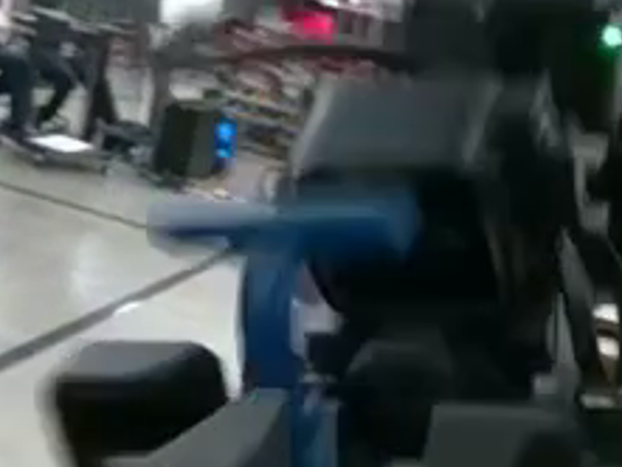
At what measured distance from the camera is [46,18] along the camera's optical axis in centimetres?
545.9

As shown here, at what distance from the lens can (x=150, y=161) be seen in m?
5.783

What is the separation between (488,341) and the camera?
212 millimetres

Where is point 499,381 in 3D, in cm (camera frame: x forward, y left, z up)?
(21.1, -4.5, -3.5)

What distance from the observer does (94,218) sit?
486.4 centimetres

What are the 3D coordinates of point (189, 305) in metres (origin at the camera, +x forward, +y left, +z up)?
(3.858, 0.494, -0.304)

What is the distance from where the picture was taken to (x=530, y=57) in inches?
9.60

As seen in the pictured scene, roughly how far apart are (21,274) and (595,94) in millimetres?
3720

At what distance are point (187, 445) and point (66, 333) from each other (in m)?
3.308

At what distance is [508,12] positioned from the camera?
0.241m

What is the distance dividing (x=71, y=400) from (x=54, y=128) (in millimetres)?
5596

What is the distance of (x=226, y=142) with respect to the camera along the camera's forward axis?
5850 mm

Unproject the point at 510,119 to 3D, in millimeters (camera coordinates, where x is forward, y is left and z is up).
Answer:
(205, -45, 26)

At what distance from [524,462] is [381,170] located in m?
0.068

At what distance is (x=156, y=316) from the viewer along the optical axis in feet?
11.836

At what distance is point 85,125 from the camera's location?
563.4cm
